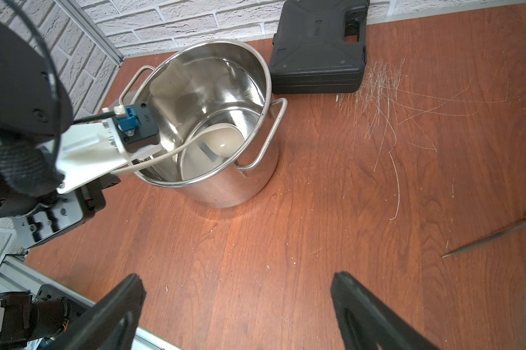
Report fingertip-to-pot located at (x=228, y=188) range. My estimate: 22.3 cm.
